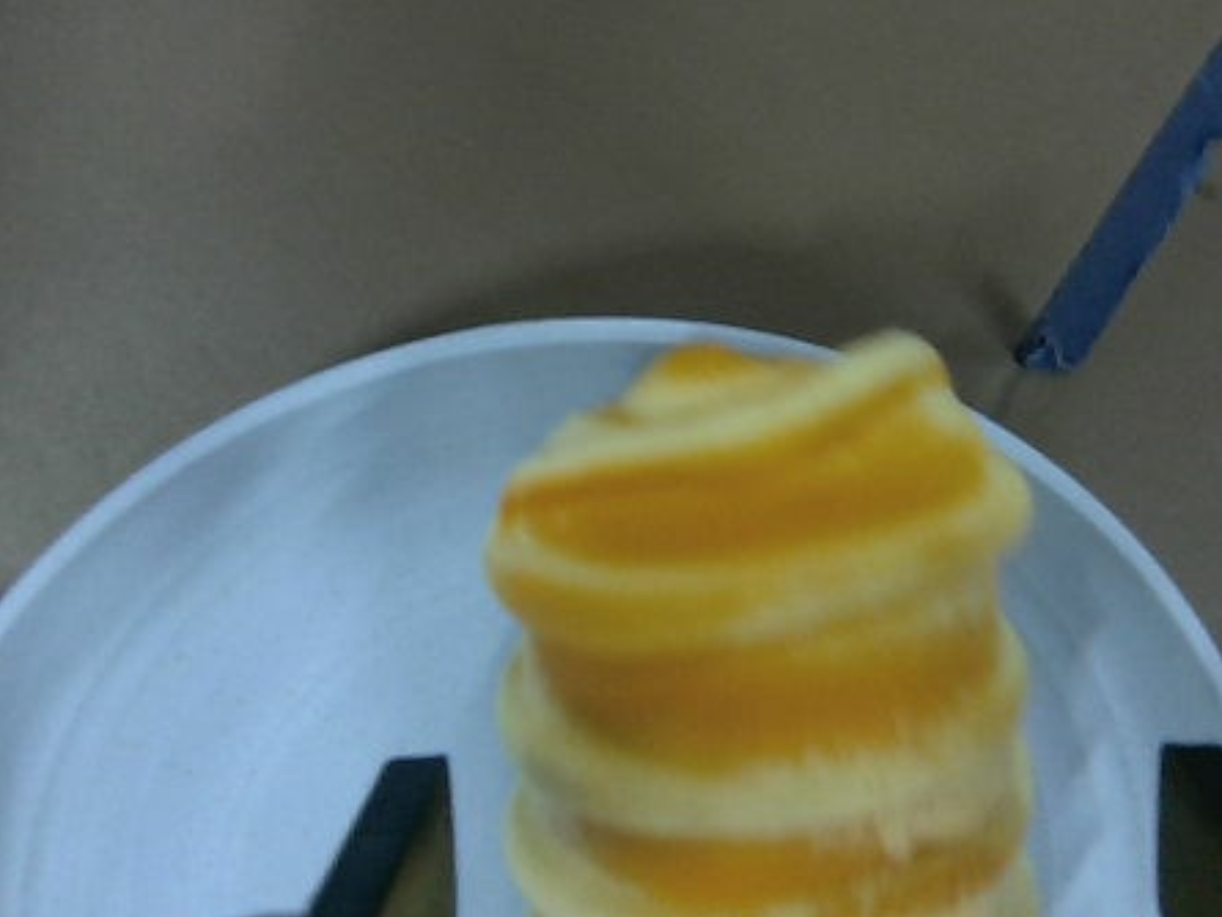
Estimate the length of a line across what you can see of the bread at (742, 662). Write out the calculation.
Physical size ≈ 6.7 cm
Opposite edges: (505, 667), (1022, 657)
Apparent size = √((1022 − 505)² + (667 − 657)²) = 517 px
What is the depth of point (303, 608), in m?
0.187
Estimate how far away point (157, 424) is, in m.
0.188
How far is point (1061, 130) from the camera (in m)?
0.194
